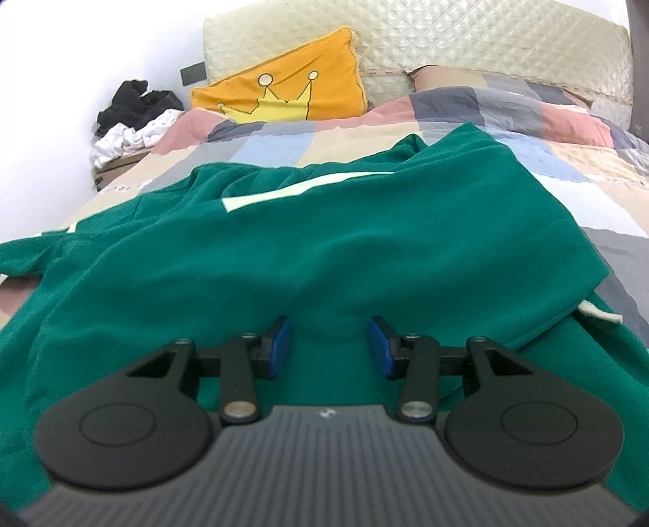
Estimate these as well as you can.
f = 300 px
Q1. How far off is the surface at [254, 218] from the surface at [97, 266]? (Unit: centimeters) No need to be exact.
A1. 12cm.

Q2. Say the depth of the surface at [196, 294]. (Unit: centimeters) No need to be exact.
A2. 15cm.

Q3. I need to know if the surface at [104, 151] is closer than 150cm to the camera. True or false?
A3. True.

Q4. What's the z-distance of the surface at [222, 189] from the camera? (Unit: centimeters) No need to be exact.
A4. 29cm.

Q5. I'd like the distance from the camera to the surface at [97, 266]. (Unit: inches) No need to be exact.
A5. 6in.

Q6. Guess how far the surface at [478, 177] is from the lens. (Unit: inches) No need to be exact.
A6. 8in.

